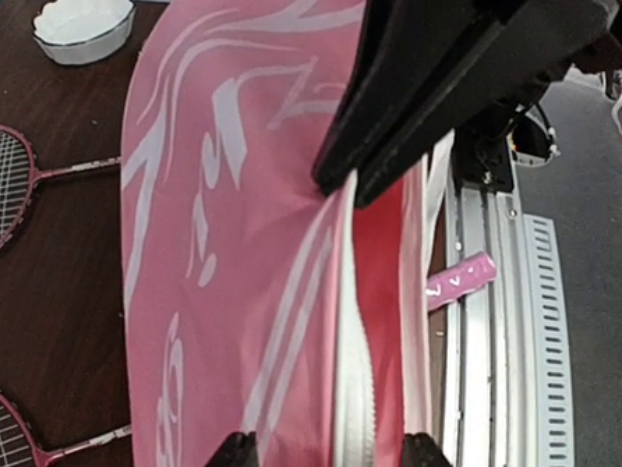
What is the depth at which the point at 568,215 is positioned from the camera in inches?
18.72

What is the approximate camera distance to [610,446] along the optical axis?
1.127 feet

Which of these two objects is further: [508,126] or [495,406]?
[508,126]

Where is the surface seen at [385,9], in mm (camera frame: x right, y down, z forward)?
(21, -64, 122)

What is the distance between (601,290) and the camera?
16.89 inches

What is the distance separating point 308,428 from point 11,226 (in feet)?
1.34

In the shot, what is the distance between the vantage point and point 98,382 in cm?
33.7

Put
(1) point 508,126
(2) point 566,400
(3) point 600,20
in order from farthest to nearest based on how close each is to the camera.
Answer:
(1) point 508,126 → (2) point 566,400 → (3) point 600,20

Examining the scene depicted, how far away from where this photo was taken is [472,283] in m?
0.40

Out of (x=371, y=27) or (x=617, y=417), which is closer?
(x=371, y=27)

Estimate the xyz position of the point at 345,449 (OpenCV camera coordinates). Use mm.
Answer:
(7, 44, 90)

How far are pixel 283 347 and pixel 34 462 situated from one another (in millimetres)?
315

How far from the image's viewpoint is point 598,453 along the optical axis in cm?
34.0

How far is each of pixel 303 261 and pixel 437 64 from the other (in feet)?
0.18

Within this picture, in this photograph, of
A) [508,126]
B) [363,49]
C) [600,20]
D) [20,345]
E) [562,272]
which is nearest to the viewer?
[600,20]

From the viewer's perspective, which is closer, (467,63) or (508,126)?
(467,63)

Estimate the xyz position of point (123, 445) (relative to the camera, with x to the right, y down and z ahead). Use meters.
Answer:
(-0.143, 0.162, 0.315)

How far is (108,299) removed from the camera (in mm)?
374

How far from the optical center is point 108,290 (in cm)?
37.8

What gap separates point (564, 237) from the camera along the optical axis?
1.506 ft

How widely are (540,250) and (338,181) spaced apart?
40.9cm

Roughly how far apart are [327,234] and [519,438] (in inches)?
13.56

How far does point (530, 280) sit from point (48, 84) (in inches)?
23.21
